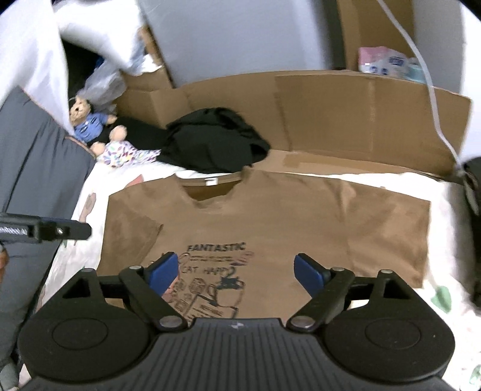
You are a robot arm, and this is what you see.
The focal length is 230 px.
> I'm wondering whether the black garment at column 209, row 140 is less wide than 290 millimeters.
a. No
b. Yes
b.
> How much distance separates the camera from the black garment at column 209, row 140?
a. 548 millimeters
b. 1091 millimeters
a.
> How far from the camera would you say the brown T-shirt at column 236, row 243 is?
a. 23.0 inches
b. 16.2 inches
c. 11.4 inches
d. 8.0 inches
b.
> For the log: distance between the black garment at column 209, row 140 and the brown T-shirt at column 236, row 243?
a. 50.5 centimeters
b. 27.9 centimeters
b.
